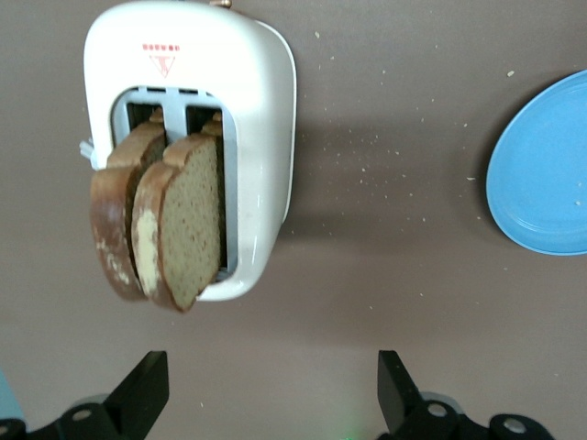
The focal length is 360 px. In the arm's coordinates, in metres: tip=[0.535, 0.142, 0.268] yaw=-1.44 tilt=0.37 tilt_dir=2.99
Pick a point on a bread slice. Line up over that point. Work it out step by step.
Bread slice: at (176, 234)
Spot straight below the gripper: (312, 175)
Gap right in the picture ≈ -0.068 m
Gap up in the picture ≈ 0.031 m (measured in the arm's xy plane; from this camera angle, the point appears below the landing spot)
Picture right, in the arm's axes = (cos(yaw), sin(yaw)) = (cos(-1.44), sin(-1.44)) = (0.130, -0.991)
Picture up, in the arm's axes = (-sin(yaw), cos(yaw)) = (0.991, 0.130)
Move = gap right · picture right + gap up · picture up = -0.068 · (0.130, -0.991) + 0.031 · (0.991, 0.130) = (0.022, 0.071) m
Goal = tip + move = (0.535, 0.142) + (0.022, 0.071) = (0.557, 0.213) m
Length of the move = √(0.022² + 0.071²) = 0.074 m
Lined up to begin with (within 0.02 m)? 0.074 ≥ 0.02, so no
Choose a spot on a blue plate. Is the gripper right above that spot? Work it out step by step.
Blue plate: at (537, 174)
Spot straight below the gripper: (312, 175)
Gap right in the picture ≈ 0.244 m
Gap up in the picture ≈ 0.004 m
Picture right, in the arm's axes = (cos(yaw), sin(yaw)) = (cos(-1.44), sin(-1.44)) = (0.130, -0.991)
Picture up, in the arm's axes = (-sin(yaw), cos(yaw)) = (0.991, 0.130)
Move = gap right · picture right + gap up · picture up = 0.244 · (0.130, -0.991) + 0.004 · (0.991, 0.130) = (0.036, -0.241) m
Goal = tip + move = (0.535, 0.142) + (0.036, -0.241) = (0.571, -0.099) m
Length of the move = √(0.036² + (-0.241)²) = 0.244 m
Lined up (within 0.02 m)? 0.244 ≥ 0.02, so no
